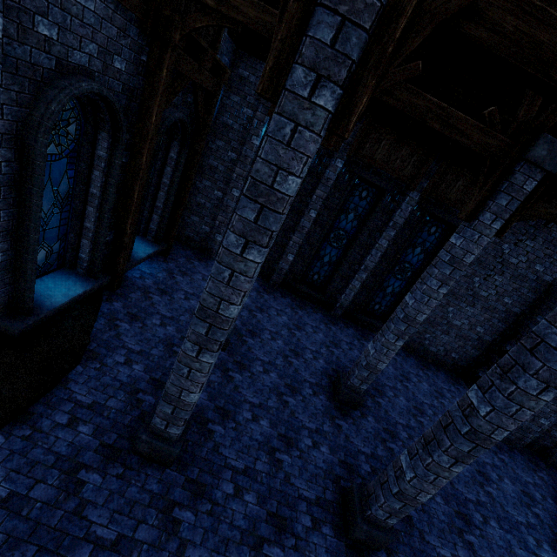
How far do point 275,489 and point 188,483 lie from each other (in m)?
1.59

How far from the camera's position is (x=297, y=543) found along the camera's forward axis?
4543mm

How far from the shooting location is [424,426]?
8.49 m

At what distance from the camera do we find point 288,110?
252 cm

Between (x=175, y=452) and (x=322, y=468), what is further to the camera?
(x=322, y=468)

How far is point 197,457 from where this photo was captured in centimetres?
498

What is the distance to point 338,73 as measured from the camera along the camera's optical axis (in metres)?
2.37

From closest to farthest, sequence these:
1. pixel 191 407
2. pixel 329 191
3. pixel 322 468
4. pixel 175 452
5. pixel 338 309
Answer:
1. pixel 191 407
2. pixel 175 452
3. pixel 322 468
4. pixel 329 191
5. pixel 338 309

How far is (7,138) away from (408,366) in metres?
12.9

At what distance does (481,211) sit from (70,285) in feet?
29.1

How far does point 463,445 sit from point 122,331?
691cm

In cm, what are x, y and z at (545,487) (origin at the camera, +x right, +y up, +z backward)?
(821, -644, -857)

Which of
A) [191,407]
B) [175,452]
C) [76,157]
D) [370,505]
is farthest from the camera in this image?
[76,157]

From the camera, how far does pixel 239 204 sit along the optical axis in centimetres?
294

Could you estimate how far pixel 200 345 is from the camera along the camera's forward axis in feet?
12.0

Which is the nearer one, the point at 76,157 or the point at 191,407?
the point at 191,407

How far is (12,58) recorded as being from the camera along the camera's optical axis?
3.32 m

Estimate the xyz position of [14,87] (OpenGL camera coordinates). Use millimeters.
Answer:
(-3295, 2383, -3475)

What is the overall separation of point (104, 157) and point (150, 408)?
4.96 meters

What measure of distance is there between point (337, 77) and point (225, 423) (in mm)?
6020

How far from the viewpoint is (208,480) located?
15.6 ft

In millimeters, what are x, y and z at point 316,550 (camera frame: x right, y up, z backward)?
(622, -4471, -4578)
